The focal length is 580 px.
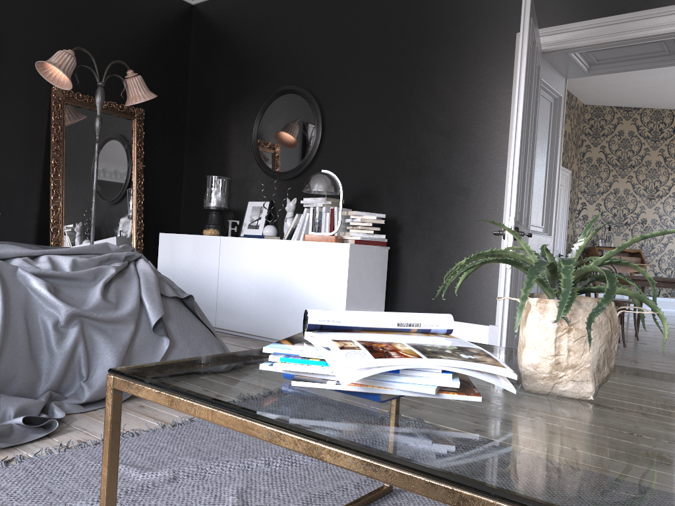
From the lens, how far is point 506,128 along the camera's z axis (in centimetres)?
441

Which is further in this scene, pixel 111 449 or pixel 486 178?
pixel 486 178

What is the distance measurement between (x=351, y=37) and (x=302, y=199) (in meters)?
1.54

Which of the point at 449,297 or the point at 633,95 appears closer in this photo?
the point at 449,297

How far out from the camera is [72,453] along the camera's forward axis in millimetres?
2178

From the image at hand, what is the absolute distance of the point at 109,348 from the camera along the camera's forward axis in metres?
2.92

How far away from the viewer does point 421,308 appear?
15.8 feet

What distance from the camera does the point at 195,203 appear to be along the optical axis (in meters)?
6.60

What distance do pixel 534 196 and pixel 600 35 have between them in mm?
1200

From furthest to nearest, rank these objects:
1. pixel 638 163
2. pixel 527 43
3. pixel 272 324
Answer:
pixel 638 163 → pixel 272 324 → pixel 527 43

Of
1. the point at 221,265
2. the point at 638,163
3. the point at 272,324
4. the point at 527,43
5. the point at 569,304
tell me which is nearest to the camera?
the point at 569,304

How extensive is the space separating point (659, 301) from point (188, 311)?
10.4m

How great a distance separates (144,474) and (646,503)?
174cm

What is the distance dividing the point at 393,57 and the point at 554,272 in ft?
14.0

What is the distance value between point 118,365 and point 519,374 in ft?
7.46

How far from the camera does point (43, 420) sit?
7.90 feet

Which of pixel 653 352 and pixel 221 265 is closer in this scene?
pixel 221 265

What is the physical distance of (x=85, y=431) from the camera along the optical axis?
8.02 feet

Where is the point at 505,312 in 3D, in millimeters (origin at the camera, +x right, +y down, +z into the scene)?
(960, 274, 3333)

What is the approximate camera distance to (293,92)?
567 centimetres

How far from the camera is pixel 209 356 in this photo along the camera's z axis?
1.34m

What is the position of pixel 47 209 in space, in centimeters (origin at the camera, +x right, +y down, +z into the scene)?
(-275, -52, 554)

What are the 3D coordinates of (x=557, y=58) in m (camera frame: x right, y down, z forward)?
(1.65, -1.54, 4.37)
